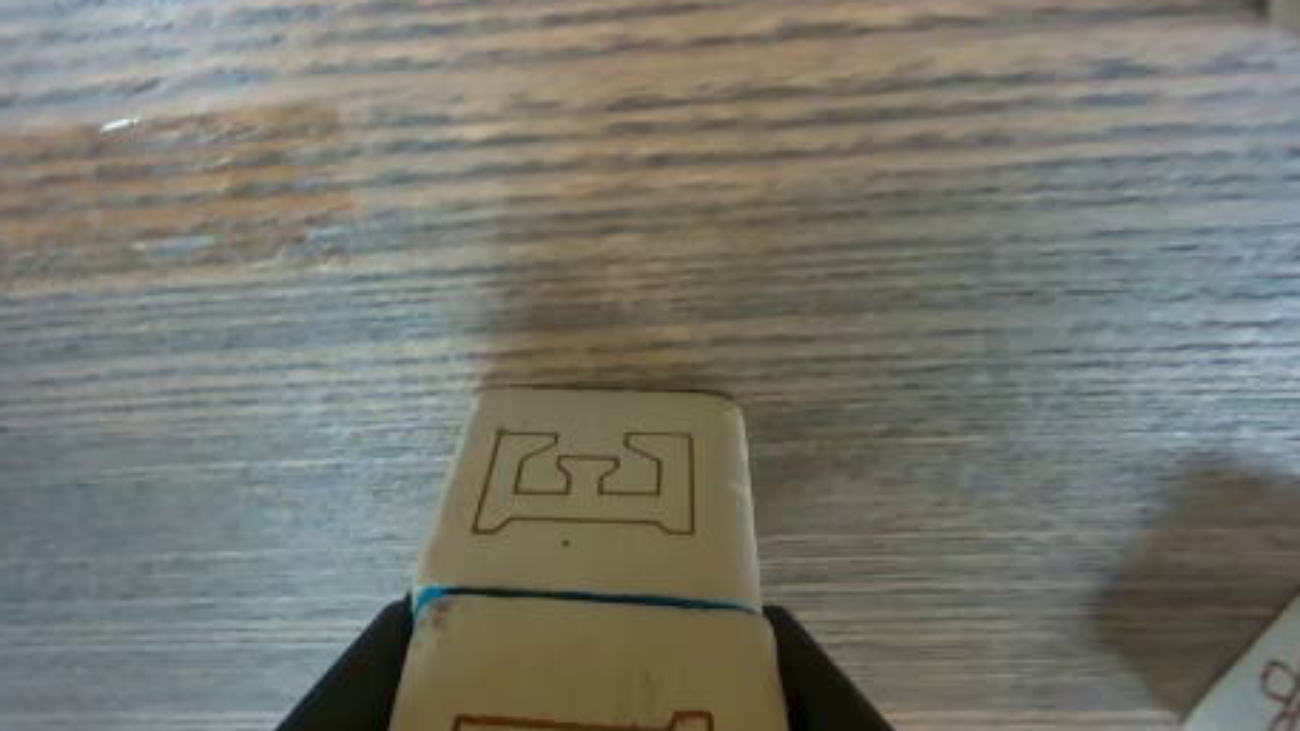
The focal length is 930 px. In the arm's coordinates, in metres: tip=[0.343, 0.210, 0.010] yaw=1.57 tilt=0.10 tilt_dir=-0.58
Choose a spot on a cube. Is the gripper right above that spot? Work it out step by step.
Cube: pixel (590, 712)
Going straight down, the gripper lands at: (601, 508)
Error right in the image ≈ 0.001 m
Error up in the image ≈ 0.018 m (measured parallel to the ground, though from here the point appears below the landing spot)
Image right, in the arm's axes = (cos(yaw), sin(yaw)) = (cos(1.57), sin(1.57)) = (0.001, 1.000)
Image up, in the arm's axes = (-sin(yaw), cos(yaw)) = (-1.000, 0.001)
Move = error right × image right + error up × image up = 0.001 × (0.001, 1.000) + 0.018 × (-1.000, 0.001) = (-0.018, 0.001) m
Goal = tip + move = (0.343, 0.210) + (-0.018, 0.001) = (0.325, 0.211) m
Distance to move = √((-0.018)² + 0.001²) = 0.018 m
Lined up (within 0.02 m)? 0.018 < 0.02, so yes
